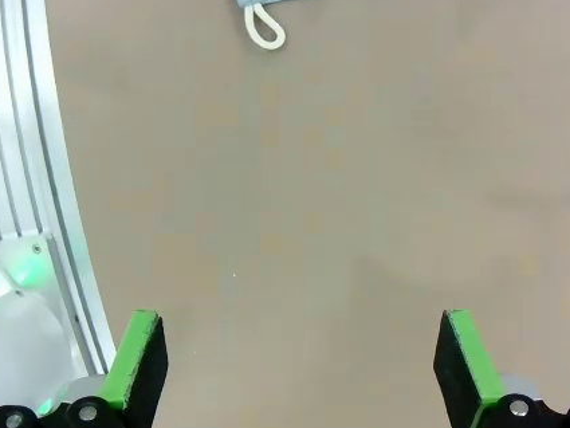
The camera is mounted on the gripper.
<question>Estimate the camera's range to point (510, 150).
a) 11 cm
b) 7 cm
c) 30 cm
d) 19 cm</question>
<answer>c</answer>
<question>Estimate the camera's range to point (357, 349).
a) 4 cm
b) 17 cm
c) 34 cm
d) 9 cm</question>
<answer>c</answer>
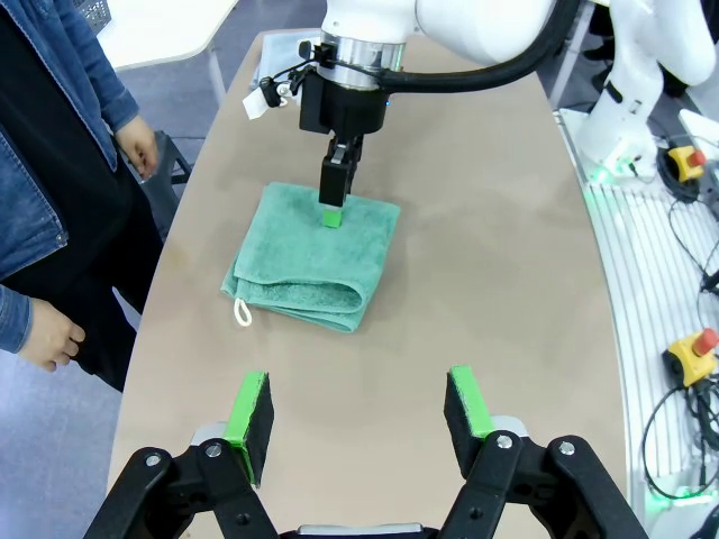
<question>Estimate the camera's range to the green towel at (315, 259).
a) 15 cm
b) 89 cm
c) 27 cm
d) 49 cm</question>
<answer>d</answer>
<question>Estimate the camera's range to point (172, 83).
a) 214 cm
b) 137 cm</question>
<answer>a</answer>
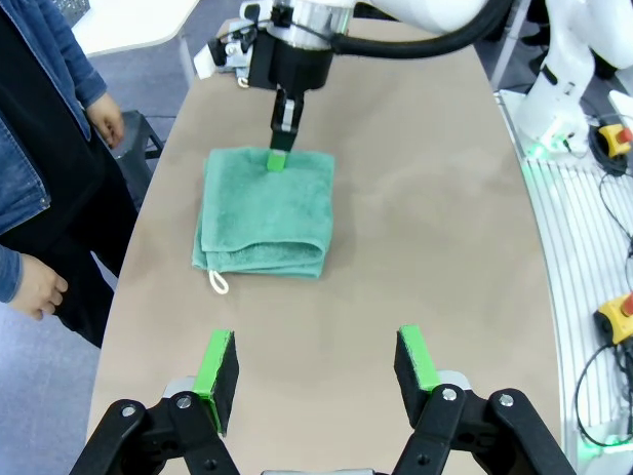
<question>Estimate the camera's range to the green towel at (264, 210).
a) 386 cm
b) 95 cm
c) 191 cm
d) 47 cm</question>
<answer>d</answer>
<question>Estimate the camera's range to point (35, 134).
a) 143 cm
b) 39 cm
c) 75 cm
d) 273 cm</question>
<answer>b</answer>
